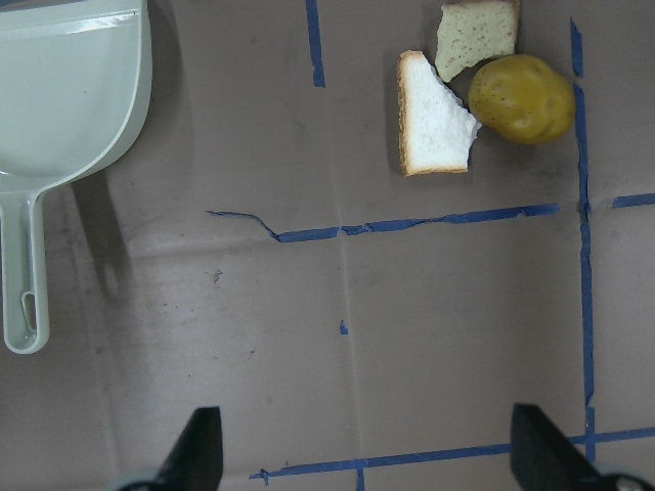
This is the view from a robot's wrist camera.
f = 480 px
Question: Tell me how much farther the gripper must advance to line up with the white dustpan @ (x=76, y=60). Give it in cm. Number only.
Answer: 29.4

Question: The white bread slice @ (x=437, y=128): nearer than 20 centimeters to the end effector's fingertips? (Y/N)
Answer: N.

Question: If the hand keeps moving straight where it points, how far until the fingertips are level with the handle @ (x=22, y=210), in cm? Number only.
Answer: 23.6

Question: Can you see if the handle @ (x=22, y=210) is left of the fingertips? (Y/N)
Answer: Y.

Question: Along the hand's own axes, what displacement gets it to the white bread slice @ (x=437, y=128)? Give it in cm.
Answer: right by 8.4, up by 13.2, forward by 28.3

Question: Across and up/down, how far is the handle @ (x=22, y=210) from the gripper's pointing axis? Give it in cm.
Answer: left by 26.5, up by 6.1

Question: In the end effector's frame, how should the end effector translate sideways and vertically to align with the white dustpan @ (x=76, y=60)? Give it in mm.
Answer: left by 243, up by 195

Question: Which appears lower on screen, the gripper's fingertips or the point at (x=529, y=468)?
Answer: The point at (x=529, y=468).

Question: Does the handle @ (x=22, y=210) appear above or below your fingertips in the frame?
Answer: Above.

